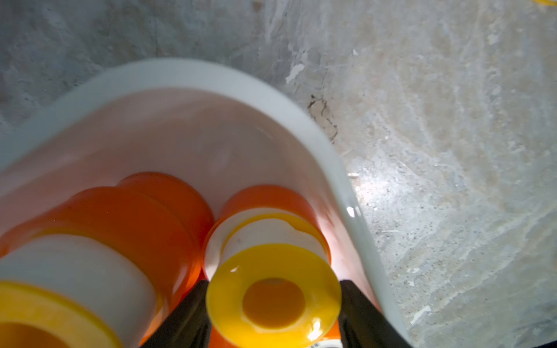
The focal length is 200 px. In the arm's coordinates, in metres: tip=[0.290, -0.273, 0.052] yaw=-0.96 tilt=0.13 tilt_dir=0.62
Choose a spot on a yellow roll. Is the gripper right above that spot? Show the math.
Yellow roll: at (62, 328)
Going straight down, the gripper lands at: (275, 286)
Offset right in the picture ≈ -0.063 m
Offset up in the picture ≈ 0.022 m (as if seen from straight overhead; perspective puts the point's pixel below the landing spot)
Picture right, in the arm's axes = (cos(yaw), sin(yaw)) = (cos(-0.96), sin(-0.96)) = (0.574, -0.819)
Picture up, in the arm's axes = (-sin(yaw), cos(yaw)) = (0.819, 0.574)
Move = offset right × picture right + offset up × picture up = -0.063 × (0.574, -0.819) + 0.022 × (0.819, 0.574) = (-0.018, 0.064) m
Goal = tip + move = (0.290, -0.273) + (-0.018, 0.064) = (0.272, -0.209) m
Distance to move = √((-0.018)² + 0.064²) = 0.066 m
Lined up (within 0.02 m)? 0.066 ≥ 0.02, so no
